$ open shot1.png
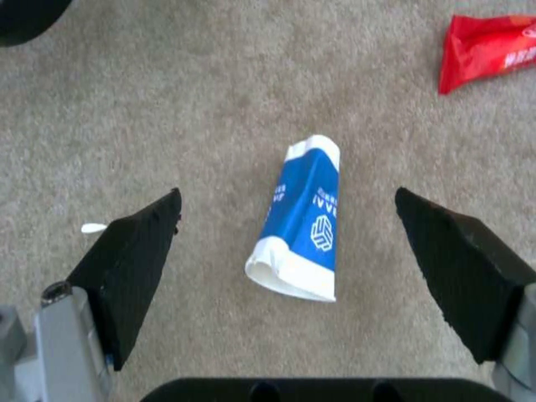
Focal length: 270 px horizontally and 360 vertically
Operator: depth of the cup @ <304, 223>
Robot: about 0.268 m
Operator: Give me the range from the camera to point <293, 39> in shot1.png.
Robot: about 0.373 m
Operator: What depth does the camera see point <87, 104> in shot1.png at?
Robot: about 0.333 m
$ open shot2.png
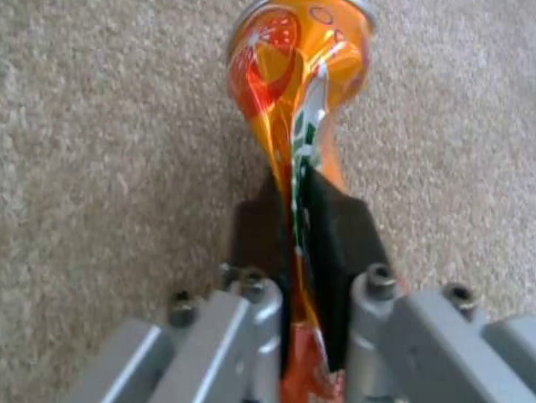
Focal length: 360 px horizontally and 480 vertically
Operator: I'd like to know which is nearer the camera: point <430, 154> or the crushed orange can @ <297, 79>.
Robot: the crushed orange can @ <297, 79>
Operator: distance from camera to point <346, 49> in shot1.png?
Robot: about 0.377 m
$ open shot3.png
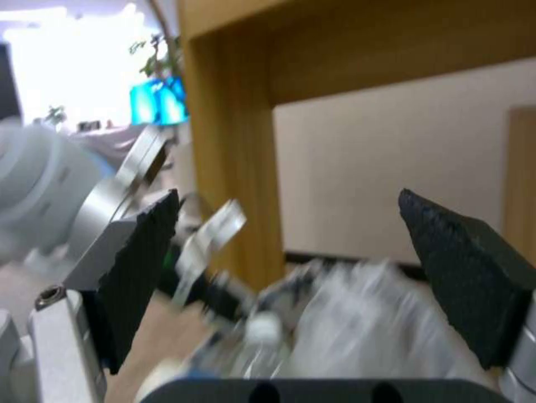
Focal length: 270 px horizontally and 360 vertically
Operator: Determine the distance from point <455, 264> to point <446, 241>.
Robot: about 0.007 m
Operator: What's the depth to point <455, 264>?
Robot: about 0.092 m
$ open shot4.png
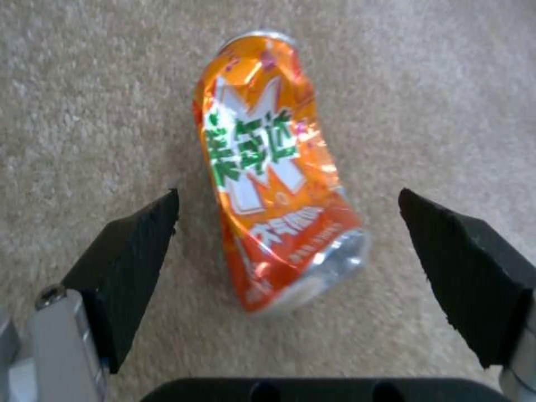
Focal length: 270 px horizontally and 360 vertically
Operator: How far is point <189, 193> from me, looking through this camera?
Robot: about 0.156 m
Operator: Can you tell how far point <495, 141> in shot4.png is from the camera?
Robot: about 0.332 m
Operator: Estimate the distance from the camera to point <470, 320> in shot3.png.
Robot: about 0.085 m
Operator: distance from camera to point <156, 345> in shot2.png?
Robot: about 0.075 m
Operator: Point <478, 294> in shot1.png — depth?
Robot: about 0.081 m
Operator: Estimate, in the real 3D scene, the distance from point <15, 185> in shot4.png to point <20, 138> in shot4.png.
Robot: about 0.019 m
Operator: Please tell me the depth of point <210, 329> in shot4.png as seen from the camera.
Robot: about 0.137 m
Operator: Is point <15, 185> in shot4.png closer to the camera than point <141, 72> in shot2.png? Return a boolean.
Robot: true
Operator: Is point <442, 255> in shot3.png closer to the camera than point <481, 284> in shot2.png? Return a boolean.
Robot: true
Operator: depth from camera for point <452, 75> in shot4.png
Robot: about 0.344 m
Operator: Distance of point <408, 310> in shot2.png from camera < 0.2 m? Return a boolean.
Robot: true
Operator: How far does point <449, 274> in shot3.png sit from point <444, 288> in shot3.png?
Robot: about 0.005 m
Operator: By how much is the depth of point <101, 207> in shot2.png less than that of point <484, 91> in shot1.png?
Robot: 0.225 m
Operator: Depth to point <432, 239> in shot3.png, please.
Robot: about 0.103 m
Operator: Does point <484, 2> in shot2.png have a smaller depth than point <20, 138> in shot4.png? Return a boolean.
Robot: false
